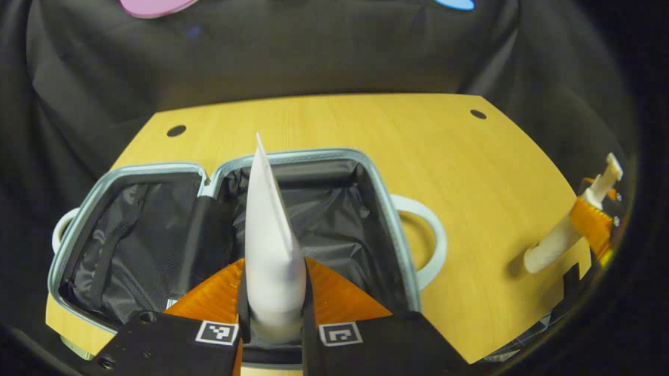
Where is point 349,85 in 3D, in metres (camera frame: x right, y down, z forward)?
(0.054, -0.319, 0.608)

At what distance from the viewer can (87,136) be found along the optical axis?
0.446 metres

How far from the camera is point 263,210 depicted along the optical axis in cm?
9.8

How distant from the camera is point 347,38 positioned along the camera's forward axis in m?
0.486

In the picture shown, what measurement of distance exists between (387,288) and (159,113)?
0.768 meters

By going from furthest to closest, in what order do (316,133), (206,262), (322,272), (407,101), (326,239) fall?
(407,101)
(316,133)
(326,239)
(206,262)
(322,272)

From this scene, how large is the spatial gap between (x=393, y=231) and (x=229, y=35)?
567 mm

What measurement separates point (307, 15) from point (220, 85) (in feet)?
1.026

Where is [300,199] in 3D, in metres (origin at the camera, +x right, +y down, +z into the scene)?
(-0.050, 0.020, 0.350)

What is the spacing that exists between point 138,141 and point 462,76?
1.027m

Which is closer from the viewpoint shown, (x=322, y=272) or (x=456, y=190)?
(x=322, y=272)

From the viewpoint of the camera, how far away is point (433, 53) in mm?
557

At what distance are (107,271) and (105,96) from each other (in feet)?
2.103

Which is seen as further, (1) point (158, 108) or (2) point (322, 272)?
(1) point (158, 108)

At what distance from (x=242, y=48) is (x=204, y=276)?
1.812 ft

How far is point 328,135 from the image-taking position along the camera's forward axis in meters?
0.501

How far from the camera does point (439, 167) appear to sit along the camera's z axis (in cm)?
44.6

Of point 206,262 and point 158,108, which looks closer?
point 206,262

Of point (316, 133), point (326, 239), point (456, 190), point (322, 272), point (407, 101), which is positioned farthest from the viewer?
point (407, 101)

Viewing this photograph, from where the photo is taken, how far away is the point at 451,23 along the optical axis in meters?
0.474

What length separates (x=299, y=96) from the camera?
621 mm

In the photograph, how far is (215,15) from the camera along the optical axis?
349mm

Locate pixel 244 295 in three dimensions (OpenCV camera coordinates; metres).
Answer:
(-0.038, 0.058, 0.094)
